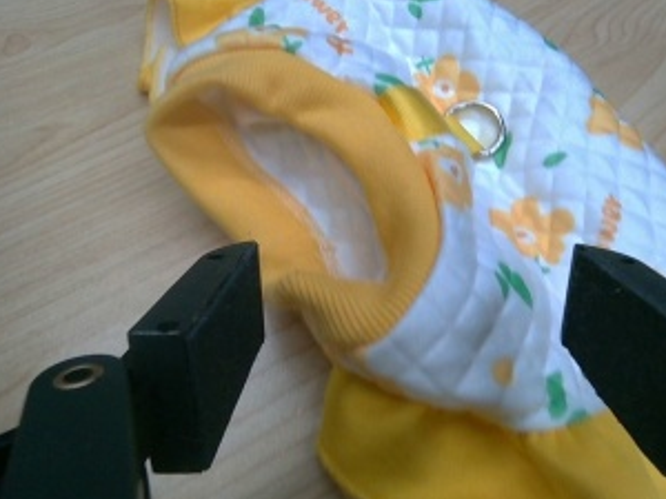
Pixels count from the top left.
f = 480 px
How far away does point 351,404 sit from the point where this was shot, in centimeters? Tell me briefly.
The range from the camera to point 351,404 is 12.2 cm.
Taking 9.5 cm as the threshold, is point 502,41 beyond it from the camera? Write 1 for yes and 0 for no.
1
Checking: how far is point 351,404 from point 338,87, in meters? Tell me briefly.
The distance of point 351,404 from point 338,87 is about 0.089 m.
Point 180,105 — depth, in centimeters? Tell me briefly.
Along the camera's viewing axis, point 180,105 is 15.4 cm out.
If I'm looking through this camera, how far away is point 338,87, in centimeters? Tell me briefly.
In this image, the depth of point 338,87 is roughly 14.1 cm.
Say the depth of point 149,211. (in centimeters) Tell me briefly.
Relative to the camera, point 149,211 sits at a depth of 17.6 cm.
